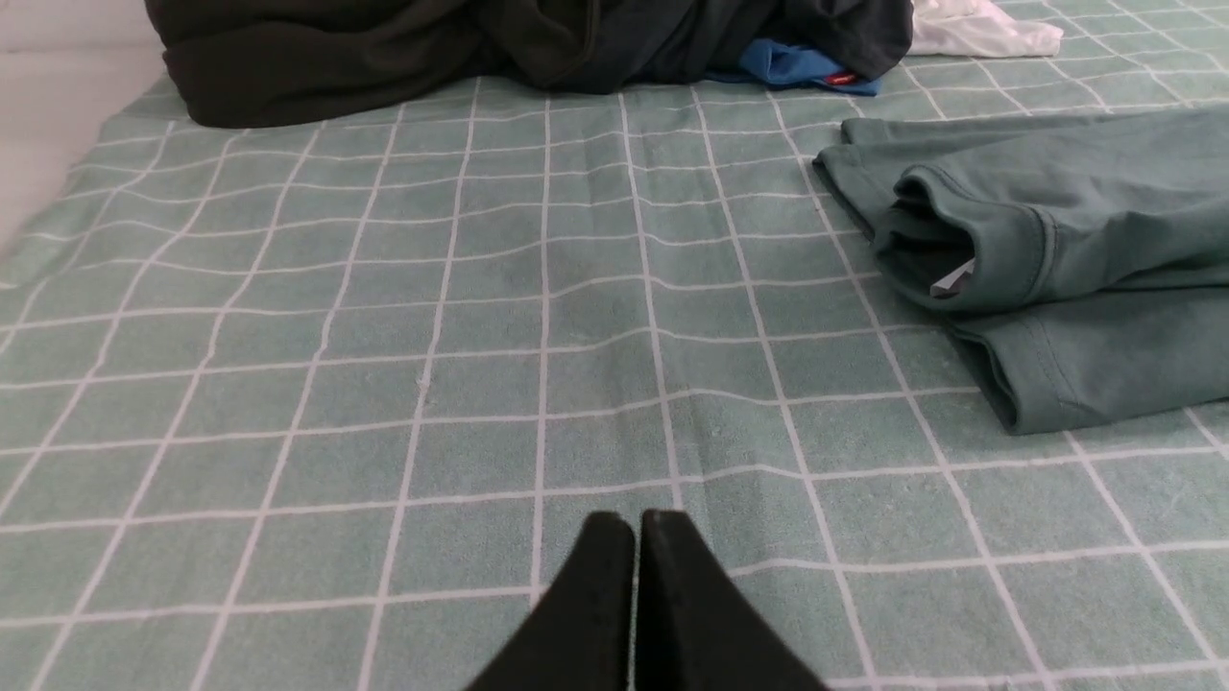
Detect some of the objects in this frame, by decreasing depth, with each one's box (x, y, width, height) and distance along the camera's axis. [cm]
white cloth: [909, 0, 154, 58]; 59.2 cm
blue cloth: [707, 38, 173, 58]; 55.3 cm
black cloth: [146, 0, 766, 128]; 53.6 cm
green folded cloth: [815, 107, 414, 327]; 31.3 cm

